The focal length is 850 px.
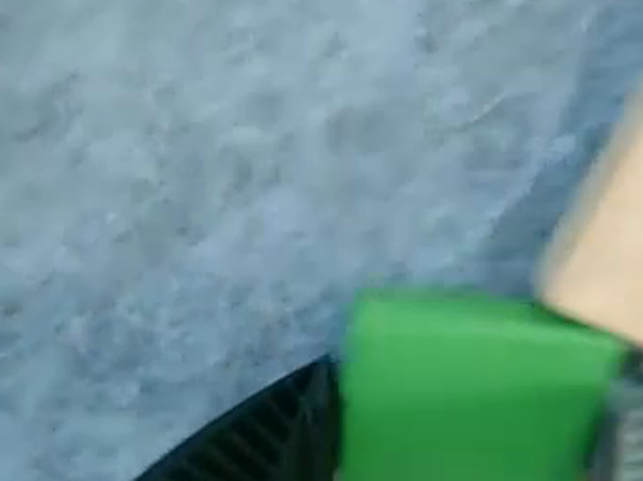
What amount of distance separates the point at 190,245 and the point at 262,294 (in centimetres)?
1.1

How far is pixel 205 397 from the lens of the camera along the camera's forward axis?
120mm

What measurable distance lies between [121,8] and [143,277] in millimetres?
34

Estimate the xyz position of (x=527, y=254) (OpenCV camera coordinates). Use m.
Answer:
(0.027, 0.002, 0.108)

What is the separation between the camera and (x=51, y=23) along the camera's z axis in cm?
10.0

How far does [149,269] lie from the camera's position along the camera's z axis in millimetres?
112

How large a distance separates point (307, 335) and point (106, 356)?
2.8 cm

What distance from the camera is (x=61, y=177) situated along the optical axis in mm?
108

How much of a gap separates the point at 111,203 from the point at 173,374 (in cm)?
2.6

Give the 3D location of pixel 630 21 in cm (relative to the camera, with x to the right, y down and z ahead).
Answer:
(3.5, -2.5, 9.6)

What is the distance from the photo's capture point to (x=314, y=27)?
9.9 centimetres

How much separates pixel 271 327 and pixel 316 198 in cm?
2.0

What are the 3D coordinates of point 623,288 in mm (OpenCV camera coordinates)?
(36, 6, 100)

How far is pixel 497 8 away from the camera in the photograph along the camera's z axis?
96 mm

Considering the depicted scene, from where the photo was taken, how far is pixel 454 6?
3.80 inches

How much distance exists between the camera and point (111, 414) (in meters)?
0.12

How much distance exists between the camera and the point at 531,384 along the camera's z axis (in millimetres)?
107
